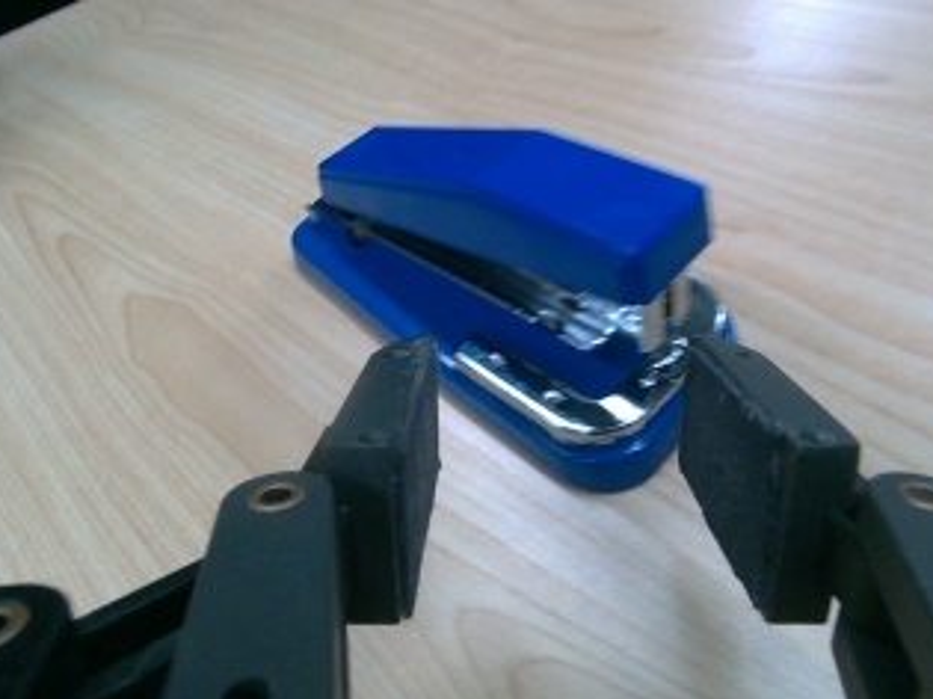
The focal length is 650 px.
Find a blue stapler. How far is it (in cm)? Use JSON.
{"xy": [510, 244], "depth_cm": 12.9}
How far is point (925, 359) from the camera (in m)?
0.148
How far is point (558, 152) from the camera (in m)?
0.130
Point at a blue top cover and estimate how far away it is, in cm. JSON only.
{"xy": [531, 199], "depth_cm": 12.2}
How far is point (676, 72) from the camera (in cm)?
24.7
